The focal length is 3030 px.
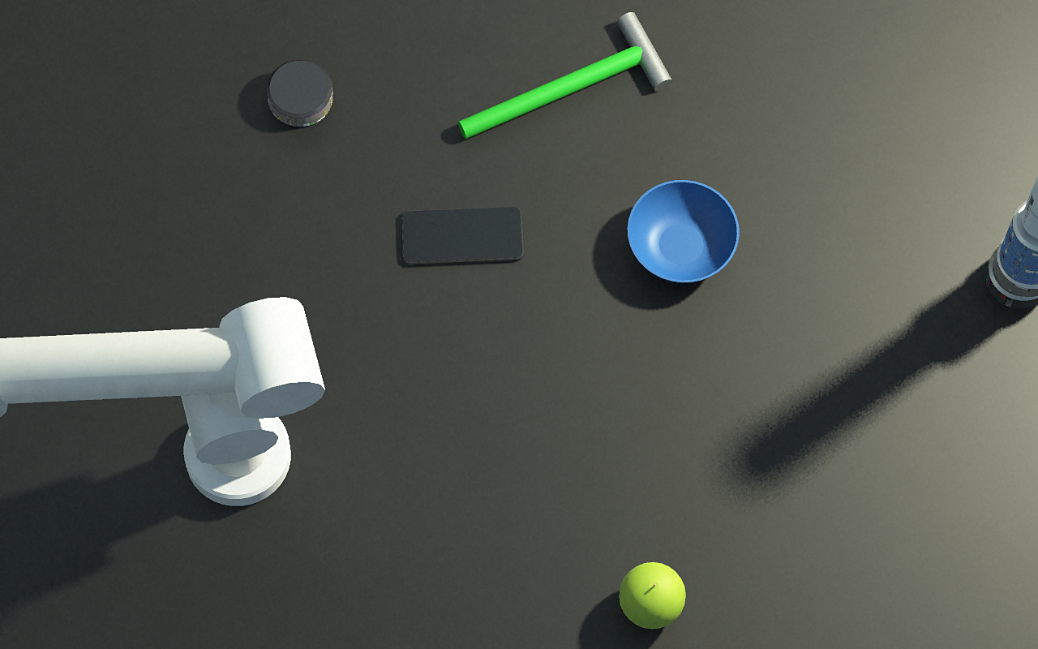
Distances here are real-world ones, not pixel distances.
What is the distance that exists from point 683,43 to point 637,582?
77.4cm

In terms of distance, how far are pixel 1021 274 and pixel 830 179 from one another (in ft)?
0.979

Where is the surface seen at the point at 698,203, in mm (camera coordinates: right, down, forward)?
(231, -156, 3906)

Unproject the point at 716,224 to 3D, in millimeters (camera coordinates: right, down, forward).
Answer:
(254, -129, 3900)

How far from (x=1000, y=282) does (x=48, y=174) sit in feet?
4.045

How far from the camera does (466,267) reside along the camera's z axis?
3.890 metres

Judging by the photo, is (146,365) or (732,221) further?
(732,221)

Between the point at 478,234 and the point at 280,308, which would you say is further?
the point at 478,234

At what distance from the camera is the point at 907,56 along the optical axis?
401.1 cm

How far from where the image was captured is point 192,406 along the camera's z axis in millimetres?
3589

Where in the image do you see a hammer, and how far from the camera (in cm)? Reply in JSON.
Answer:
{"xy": [578, 79], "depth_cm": 396.5}

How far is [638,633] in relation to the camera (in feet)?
12.167

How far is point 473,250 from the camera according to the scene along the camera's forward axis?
3.890 m

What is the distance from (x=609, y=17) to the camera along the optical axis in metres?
4.028

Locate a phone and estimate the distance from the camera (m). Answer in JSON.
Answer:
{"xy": [461, 235], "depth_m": 3.897}

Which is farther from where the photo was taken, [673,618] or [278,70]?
[278,70]

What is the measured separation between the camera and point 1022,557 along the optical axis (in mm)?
3751

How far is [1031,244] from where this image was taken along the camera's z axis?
146.22 inches

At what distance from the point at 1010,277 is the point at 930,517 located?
0.320 meters
